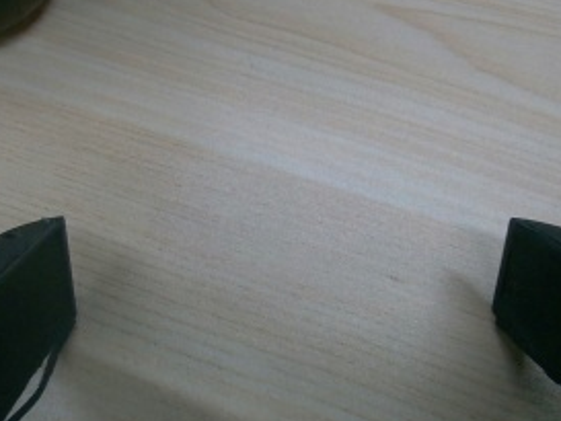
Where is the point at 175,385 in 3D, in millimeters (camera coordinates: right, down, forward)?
(-22, 36, 91)

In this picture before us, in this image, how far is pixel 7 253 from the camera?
0.206 ft

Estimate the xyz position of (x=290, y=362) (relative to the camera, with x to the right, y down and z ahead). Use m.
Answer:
(0.002, 0.032, 0.095)

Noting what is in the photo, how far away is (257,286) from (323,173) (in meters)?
0.034

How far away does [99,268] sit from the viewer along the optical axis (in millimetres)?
100

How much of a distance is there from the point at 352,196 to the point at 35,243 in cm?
7.4

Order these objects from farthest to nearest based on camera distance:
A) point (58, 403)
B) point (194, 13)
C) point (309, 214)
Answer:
point (194, 13), point (309, 214), point (58, 403)

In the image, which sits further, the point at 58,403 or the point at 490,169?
the point at 490,169

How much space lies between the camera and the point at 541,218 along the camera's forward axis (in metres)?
0.115

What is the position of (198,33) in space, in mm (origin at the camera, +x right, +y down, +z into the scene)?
(-26, -55, 135)

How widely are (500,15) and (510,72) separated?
25 millimetres

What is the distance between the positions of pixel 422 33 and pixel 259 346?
10.7 centimetres

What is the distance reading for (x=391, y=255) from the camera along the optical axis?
0.107 m

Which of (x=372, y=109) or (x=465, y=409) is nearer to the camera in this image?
(x=465, y=409)

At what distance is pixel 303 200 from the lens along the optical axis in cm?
11.2

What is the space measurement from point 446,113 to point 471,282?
1.91 inches

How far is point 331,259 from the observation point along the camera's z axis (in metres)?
0.106

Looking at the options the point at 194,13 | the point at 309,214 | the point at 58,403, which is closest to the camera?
the point at 58,403

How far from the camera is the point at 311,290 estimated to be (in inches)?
4.01

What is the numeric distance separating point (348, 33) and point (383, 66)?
1.6cm

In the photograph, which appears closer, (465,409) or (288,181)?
(465,409)

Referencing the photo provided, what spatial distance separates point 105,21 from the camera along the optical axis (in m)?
0.135

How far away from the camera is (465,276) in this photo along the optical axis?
0.106m
